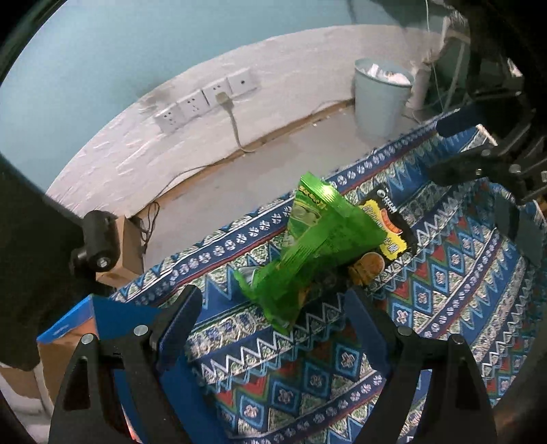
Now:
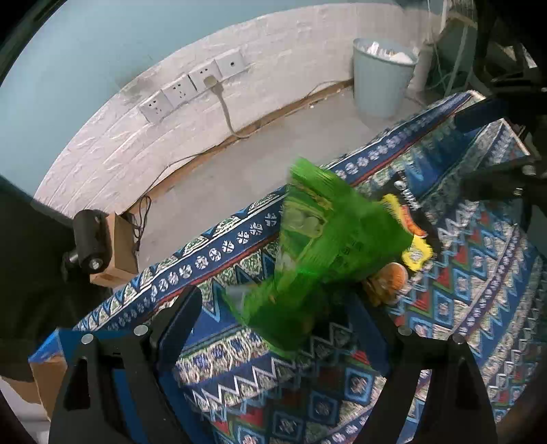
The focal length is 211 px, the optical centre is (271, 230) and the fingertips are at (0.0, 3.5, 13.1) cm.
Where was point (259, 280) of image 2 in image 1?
[265, 266]
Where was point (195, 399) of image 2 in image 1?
[203, 372]
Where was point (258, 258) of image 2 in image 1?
[265, 248]
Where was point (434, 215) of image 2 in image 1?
[413, 218]
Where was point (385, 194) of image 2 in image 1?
[368, 200]
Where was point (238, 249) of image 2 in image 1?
[250, 241]
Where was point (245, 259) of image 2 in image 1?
[255, 248]
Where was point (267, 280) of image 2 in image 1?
[271, 267]
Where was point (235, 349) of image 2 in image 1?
[243, 323]
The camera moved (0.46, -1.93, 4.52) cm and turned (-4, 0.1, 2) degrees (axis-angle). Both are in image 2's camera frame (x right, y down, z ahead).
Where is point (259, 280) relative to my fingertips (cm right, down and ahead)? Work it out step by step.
In image 1: (265, 266)
Lens distortion: small
Corrected for the turn = (265, 266) rotated by (4, -0.1, -2) degrees = (266, 251)
Parallax in y = 251 − 280 = -29 px
Pixels from centre = 251 − 230 = 21 px
Depth = (focal length × move down − pixels from centre × move ahead) / parallax = (211 × (-1.93) − 21 × 4.52) / (-29) = (-407.23 − 94.92) / (-29) = -502.15 / (-29) = 17.3 cm
Right of the camera = (x − centre x) × depth / focal length = (259 − 271) × 17.3 / 211 = -1.0 cm
Down from the camera = (y − centre y) × depth / focal length = (280 − 230) × 17.3 / 211 = 4.1 cm
From the fingertips = (right, down, depth) − fingertips = (-1.0, 4.1, 17.3) − (0.0, 3.5, 13.1) = (-1.0, 0.6, 4.2) cm
Between the fingers? no
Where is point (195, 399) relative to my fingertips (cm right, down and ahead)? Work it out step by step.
In image 1: (203, 372)
Lens distortion: too large to triangulate
Depth by eye ≈ 13.6 cm
Right of the camera ≈ -7.0 cm
Down from the camera ≈ 15.5 cm
From the fingertips = (right, down, depth) − fingertips = (-7.0, 15.5, 13.6) − (0.0, 3.5, 13.1) = (-7.0, 12.0, 0.5) cm
Between the fingers? no
